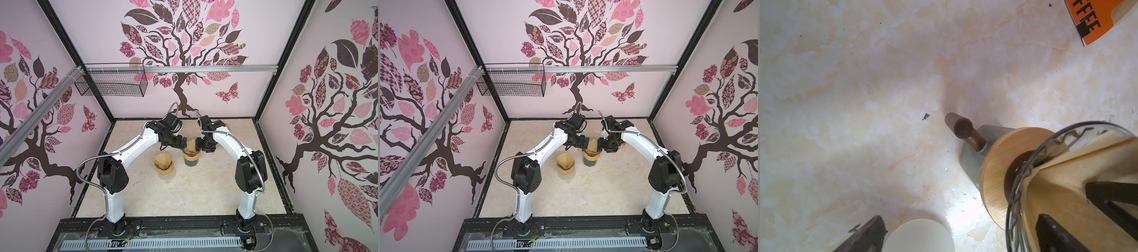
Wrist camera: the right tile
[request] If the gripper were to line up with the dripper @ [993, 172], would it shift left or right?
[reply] For the dripper @ [993, 172], it's right.
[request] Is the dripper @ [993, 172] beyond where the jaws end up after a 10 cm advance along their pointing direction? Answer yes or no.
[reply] no
